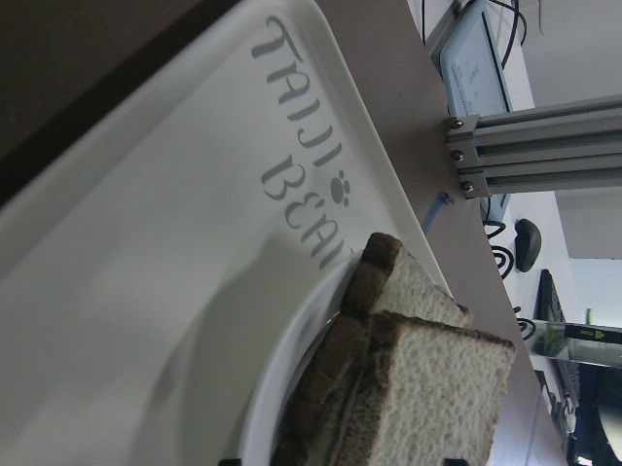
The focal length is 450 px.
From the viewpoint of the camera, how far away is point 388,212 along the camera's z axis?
0.979ft

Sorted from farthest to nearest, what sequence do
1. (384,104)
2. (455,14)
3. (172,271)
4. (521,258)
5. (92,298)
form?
(521,258), (455,14), (384,104), (172,271), (92,298)

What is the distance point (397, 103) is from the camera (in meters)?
0.313

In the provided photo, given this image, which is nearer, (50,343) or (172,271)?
(50,343)

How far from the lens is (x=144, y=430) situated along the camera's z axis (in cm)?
16.1

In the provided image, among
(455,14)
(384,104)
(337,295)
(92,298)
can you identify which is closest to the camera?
(92,298)

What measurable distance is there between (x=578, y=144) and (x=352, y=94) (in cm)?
18.8

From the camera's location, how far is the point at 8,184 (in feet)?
0.424

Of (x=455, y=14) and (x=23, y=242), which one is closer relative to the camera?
(x=23, y=242)

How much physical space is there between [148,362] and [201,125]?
3.65 inches

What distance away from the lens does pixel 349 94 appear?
0.827ft

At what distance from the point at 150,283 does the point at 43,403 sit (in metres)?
0.049

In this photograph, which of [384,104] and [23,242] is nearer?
[23,242]

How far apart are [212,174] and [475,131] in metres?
0.257

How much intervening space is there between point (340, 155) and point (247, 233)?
0.275 ft

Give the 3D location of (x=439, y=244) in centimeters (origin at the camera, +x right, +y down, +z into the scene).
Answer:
(10.4, 0.9, 36.5)

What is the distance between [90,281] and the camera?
0.147m

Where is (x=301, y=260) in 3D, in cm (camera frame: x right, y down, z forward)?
(-0.5, 1.4, 22.9)

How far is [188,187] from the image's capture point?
0.578ft

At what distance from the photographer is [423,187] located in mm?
345

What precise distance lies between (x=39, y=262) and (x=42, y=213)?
0.015m

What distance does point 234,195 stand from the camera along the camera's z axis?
195 millimetres

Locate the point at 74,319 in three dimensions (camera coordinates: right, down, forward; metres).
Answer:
(-0.075, 0.027, 0.143)
